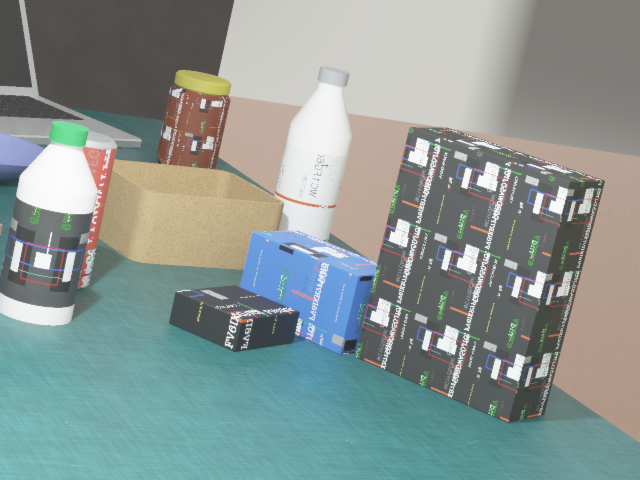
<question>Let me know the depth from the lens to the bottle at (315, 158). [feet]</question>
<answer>Approximately 6 ft.</answer>
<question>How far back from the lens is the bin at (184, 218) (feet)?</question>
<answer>Approximately 6 ft.</answer>
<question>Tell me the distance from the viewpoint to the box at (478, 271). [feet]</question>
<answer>Approximately 5 ft.</answer>
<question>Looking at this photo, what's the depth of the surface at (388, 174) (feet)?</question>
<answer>Approximately 21 ft.</answer>
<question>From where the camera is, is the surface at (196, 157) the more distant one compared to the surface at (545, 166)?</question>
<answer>Yep.</answer>
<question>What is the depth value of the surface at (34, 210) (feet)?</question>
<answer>Approximately 5 ft.</answer>
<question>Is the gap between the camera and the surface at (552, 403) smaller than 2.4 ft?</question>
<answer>Nope.</answer>
